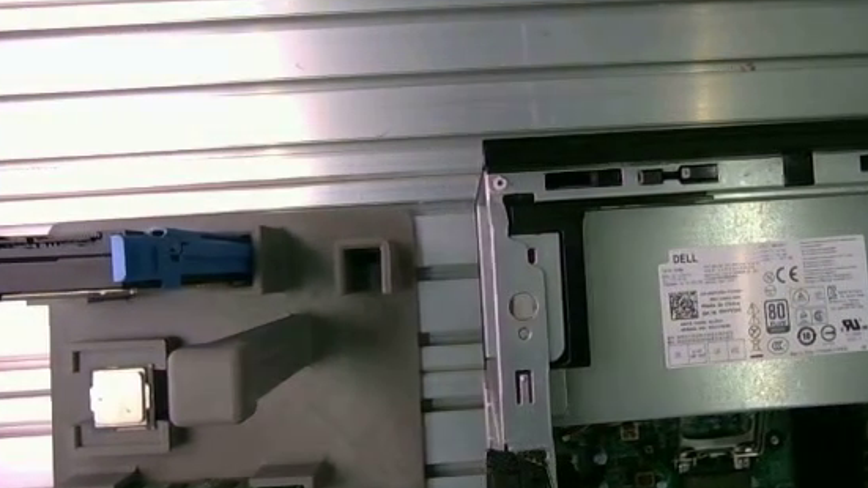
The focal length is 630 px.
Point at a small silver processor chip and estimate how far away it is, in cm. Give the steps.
Position in the image: (120, 399)
Edge pixels: (90, 399), (150, 399)
Size in the image = 150 − 90 = 60 px
True size ≈ 3.4 cm
Depth = focal length × true size ÷ size in the image = 630 × 3.4 ÷ 60 = 35.7 cm
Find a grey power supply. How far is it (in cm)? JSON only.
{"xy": [750, 303], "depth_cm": 22.3}
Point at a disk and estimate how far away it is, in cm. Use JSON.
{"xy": [166, 260], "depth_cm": 23.9}
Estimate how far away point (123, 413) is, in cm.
35.1
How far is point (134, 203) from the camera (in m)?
0.37
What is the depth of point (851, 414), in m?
0.36
